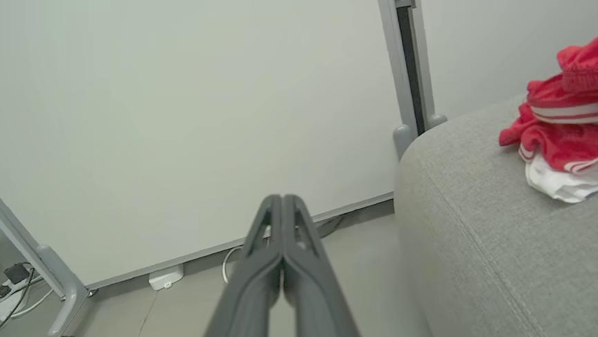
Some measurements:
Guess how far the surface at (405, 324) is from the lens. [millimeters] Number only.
617

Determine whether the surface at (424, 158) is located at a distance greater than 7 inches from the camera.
Yes.

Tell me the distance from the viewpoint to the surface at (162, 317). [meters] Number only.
0.826

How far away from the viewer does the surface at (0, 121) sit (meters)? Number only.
0.702

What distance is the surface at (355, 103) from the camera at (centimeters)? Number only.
74.4

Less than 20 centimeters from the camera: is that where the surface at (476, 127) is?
No.

